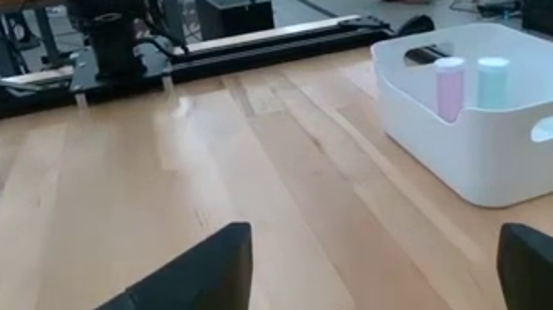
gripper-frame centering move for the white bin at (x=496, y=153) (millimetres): right: 106, then down: 69
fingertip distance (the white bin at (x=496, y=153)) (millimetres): 284
